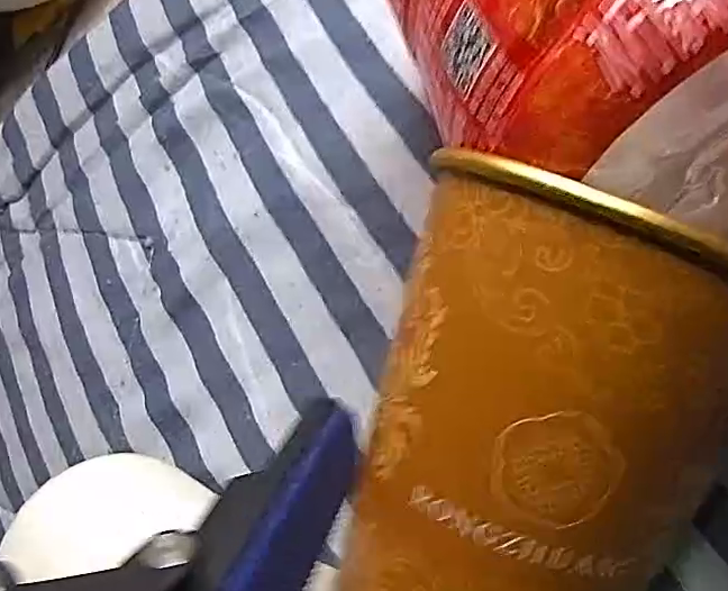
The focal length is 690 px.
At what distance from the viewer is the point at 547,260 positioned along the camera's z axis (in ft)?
0.288

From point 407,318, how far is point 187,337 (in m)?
0.109

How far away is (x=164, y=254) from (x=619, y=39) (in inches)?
6.44

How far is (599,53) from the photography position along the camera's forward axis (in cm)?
8.1

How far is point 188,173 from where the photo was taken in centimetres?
21.3

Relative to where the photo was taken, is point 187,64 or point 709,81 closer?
point 709,81

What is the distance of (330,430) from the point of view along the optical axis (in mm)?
115

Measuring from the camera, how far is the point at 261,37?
212mm

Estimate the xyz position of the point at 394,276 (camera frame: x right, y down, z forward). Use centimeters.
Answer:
(0.8, -0.5, 17.6)

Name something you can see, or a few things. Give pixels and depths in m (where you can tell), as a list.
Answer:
- orange paper cup [557,448]: 0.091 m
- white cup [130,538]

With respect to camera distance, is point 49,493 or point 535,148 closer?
point 535,148

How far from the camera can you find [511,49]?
0.091m

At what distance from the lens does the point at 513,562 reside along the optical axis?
95 mm

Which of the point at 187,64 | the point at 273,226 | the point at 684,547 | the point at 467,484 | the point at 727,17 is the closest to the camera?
the point at 727,17

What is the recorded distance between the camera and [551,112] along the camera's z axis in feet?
0.285

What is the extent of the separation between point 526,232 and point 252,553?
5.7cm

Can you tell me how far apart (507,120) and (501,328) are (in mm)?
29

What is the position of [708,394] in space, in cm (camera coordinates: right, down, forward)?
(4.8, 1.5, 8.8)
